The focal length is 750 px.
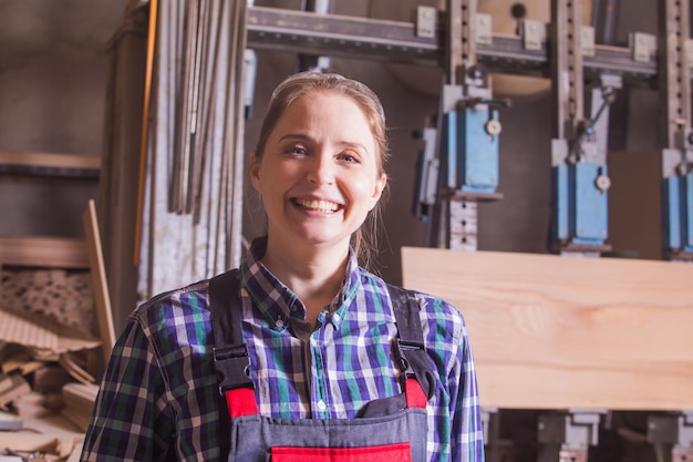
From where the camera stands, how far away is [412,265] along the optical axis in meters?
2.87

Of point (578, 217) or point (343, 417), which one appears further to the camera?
point (578, 217)

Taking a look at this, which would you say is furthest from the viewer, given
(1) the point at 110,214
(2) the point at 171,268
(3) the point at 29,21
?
(3) the point at 29,21

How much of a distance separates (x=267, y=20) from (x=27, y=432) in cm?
188

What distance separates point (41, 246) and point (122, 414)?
6.97 ft

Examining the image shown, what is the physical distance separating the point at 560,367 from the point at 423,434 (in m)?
1.84

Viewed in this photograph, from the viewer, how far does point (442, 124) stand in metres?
3.28

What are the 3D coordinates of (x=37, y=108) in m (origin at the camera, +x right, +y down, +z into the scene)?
(-1.74, -0.69, 4.20)

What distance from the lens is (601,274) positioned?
3.08 metres

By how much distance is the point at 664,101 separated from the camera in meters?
3.64

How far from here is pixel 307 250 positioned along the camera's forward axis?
1.16m

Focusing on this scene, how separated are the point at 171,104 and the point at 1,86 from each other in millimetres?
1808

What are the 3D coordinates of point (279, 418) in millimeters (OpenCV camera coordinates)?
(-96, 267, 1065)

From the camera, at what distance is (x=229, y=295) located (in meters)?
1.15

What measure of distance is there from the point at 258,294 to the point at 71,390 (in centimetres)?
174

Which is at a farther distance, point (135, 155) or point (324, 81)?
point (135, 155)

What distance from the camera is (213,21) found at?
2939 millimetres

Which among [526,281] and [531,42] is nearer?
[526,281]

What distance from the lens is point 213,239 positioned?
2.87 meters

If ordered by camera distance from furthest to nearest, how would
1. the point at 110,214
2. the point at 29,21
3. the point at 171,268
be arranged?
the point at 29,21
the point at 110,214
the point at 171,268

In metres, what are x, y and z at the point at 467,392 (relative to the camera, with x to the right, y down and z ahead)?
(0.20, 0.27, 1.25)

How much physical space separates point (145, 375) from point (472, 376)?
1.76 feet

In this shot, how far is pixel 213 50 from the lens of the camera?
293 centimetres
